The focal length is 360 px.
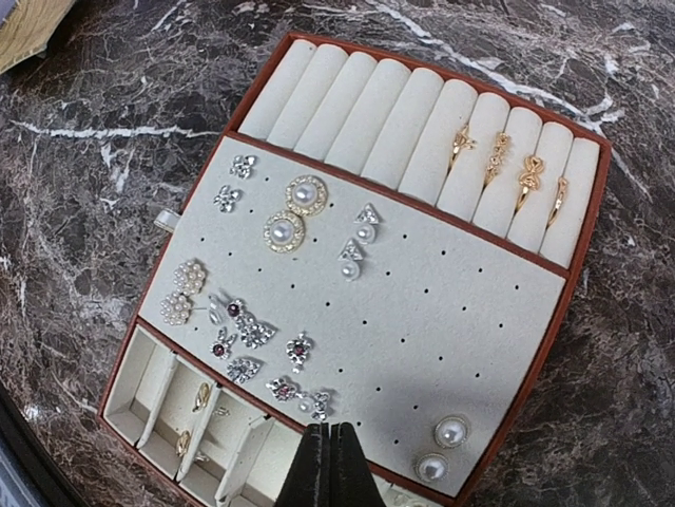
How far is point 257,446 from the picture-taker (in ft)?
0.452

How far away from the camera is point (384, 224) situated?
0.414 ft

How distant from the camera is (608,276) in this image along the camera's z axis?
123mm

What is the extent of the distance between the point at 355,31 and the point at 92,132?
186 millimetres

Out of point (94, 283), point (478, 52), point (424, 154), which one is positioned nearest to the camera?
point (424, 154)

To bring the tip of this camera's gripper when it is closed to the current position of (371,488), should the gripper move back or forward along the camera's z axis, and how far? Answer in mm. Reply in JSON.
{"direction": "back", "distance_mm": 31}

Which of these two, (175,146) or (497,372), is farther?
(175,146)

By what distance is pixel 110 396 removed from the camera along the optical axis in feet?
0.461

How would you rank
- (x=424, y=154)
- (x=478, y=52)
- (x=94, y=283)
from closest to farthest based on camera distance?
(x=424, y=154), (x=478, y=52), (x=94, y=283)

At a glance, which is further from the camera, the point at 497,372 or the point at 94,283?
the point at 94,283

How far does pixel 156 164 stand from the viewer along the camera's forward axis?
184 millimetres

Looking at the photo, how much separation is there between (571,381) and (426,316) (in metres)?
0.075

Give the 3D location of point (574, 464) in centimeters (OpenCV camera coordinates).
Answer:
(10.6, 9.0, 11.2)

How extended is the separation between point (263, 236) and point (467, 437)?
0.343ft

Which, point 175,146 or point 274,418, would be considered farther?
point 175,146

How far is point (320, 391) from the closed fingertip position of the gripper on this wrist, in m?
0.028

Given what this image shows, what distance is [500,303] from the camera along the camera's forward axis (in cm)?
11.3

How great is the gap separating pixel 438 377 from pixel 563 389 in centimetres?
6.2

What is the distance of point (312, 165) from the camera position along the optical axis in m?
0.137

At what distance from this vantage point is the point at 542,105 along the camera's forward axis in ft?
0.466

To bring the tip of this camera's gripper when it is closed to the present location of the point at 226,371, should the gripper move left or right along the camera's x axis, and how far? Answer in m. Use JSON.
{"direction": "left", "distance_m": 0.039}

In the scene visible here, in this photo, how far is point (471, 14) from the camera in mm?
159

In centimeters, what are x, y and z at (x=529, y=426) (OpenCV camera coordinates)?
(8.3, 7.0, 12.1)

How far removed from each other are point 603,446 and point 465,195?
0.416ft

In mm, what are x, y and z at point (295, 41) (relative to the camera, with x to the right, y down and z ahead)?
(-15, -102, 153)

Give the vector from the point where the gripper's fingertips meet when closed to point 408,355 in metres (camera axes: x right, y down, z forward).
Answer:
(0.027, -0.018, 0.023)

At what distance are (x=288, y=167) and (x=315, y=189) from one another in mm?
17
